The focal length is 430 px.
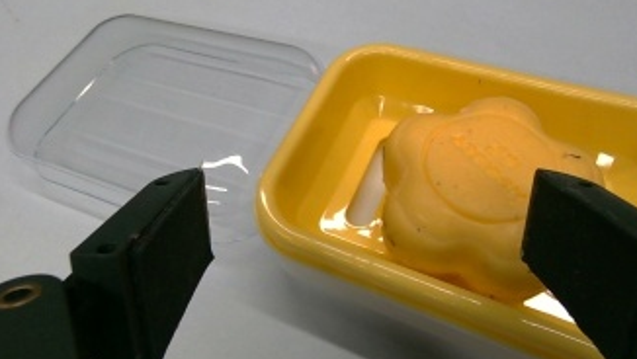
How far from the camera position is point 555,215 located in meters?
0.082

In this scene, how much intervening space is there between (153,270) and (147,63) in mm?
191

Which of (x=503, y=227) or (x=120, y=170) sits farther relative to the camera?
(x=120, y=170)

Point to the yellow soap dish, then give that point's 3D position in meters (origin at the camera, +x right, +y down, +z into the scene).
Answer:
(325, 174), at (0.003, -0.002, 0.162)

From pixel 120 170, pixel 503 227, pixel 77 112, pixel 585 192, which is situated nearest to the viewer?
pixel 585 192

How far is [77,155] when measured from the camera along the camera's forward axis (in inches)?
8.00

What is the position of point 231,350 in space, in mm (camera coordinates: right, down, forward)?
(-30, 59, 147)

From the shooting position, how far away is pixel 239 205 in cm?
17.7

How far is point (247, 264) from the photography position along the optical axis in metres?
0.163

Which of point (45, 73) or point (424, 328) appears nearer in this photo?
point (424, 328)

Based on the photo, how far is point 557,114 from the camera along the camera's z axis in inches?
5.78

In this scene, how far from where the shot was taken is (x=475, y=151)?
122 millimetres

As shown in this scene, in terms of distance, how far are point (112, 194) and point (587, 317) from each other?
18.1cm

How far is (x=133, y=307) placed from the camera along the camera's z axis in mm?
66

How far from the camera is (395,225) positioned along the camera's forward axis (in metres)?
0.119

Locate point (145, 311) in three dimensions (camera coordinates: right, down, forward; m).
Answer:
(-0.027, 0.020, 0.066)

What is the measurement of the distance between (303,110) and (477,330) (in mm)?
91

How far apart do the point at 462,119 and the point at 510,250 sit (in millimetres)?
43
